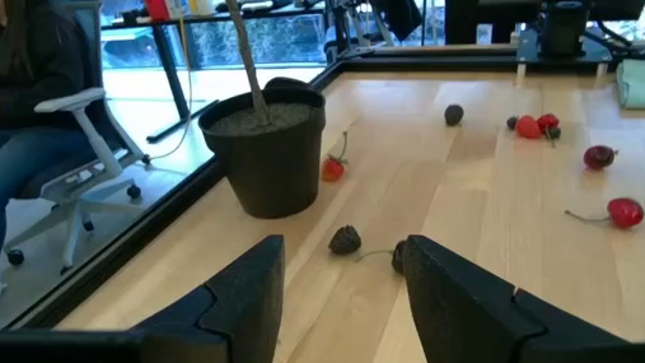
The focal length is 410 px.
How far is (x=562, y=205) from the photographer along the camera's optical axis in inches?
14.22

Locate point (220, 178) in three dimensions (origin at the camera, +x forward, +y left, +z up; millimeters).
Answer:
(471, 117, 3)

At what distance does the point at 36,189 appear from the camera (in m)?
1.337

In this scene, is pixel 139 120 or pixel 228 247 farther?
pixel 139 120

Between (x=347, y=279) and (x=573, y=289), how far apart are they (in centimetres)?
15.5

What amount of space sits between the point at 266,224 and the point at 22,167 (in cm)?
127.7

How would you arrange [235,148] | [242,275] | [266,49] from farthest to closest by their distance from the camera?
[266,49] > [235,148] > [242,275]

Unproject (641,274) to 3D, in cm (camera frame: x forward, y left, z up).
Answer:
(28.8, -22.0, -6.4)

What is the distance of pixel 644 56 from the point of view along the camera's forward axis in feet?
1.920

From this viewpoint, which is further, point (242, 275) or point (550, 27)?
point (550, 27)

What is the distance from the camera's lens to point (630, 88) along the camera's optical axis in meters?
0.514

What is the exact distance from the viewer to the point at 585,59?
612mm

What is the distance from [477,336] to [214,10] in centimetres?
228.8

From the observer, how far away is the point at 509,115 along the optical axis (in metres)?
0.527

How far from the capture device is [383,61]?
0.740 metres

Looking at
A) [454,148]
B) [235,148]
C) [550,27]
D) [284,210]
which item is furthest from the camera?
[550,27]

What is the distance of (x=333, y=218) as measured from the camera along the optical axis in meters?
0.386

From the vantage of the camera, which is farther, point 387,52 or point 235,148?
point 387,52

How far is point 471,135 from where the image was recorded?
1.613ft

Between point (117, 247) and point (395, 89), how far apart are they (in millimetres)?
466

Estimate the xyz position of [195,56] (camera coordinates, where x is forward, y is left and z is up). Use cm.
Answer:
(338.0, 105.7, 103.3)

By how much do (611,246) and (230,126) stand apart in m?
0.327

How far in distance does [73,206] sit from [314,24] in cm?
209.8
